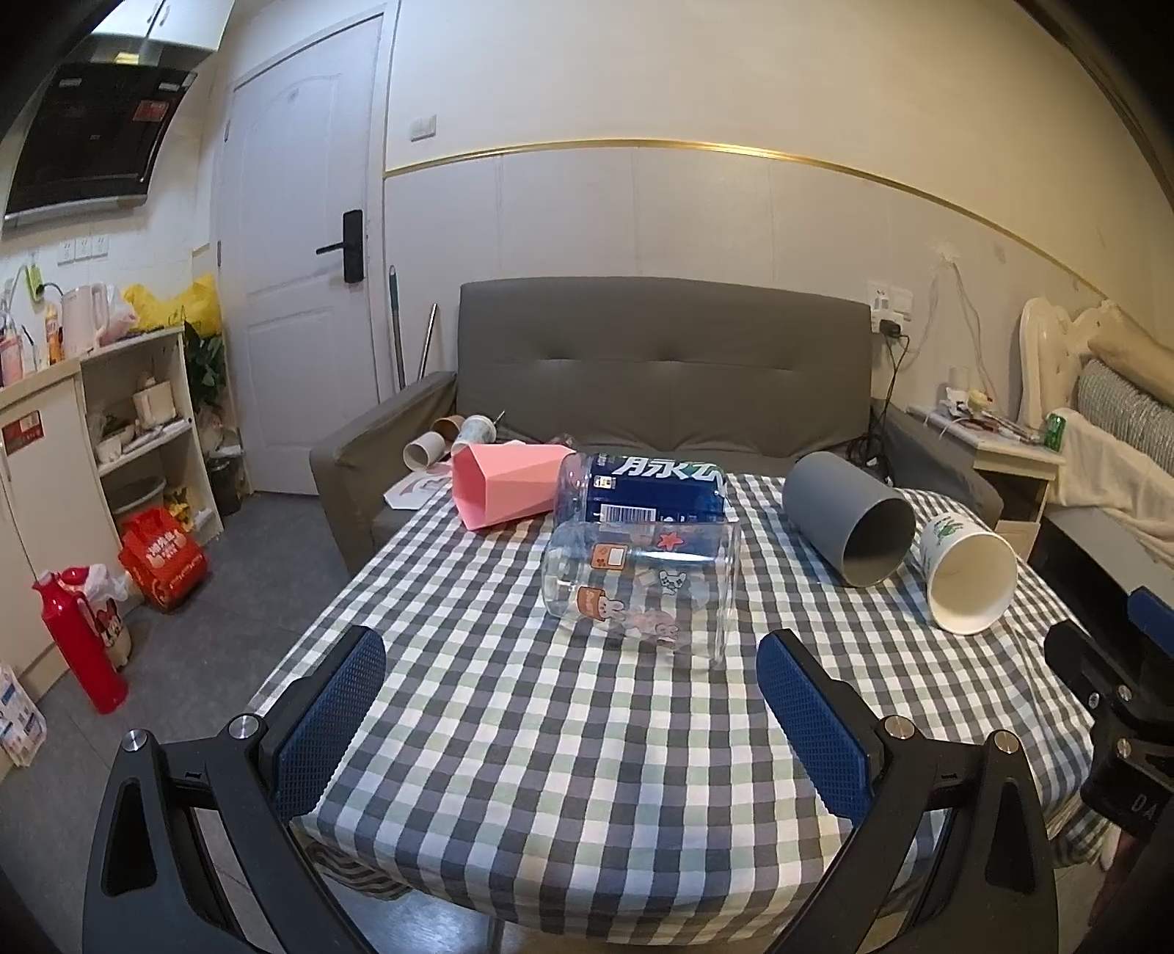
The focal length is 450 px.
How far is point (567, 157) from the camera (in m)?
1.02
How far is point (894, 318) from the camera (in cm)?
103.2
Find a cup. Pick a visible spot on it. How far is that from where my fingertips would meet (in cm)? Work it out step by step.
Where the fingertips would meet: at (570, 620), depth ~ 13.1 cm
Cup: at (430, 445), depth ~ 104.3 cm
Ahead = object depth - fingertip depth = 104.3 - 13.1 = 91.2 cm
Right of the fingertips ~ -33.7 cm
Down from the fingertips ~ -17.2 cm
Straight-line distance = sqrt(ahead**2 + right**2 + down**2) = sqrt(91.2**2 + (-33.7)**2 + (-17.2)**2) = 98.7 cm
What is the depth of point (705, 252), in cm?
108.5
